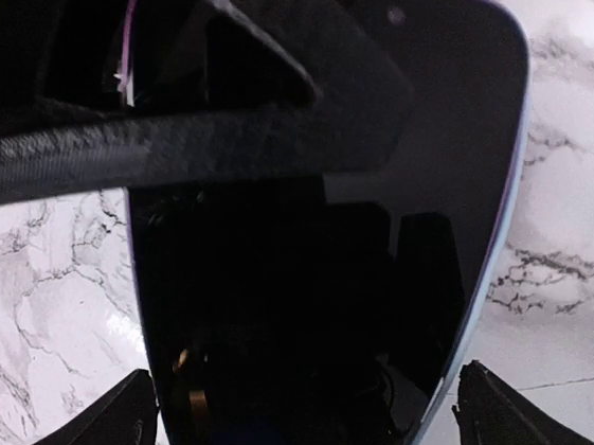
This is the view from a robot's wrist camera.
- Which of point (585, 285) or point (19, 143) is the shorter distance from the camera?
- Point (19, 143)
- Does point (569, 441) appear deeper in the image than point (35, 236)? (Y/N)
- N
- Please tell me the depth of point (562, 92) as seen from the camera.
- Around 11.9cm
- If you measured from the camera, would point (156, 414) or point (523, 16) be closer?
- Point (156, 414)
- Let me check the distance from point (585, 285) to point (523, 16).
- Around 12.1cm
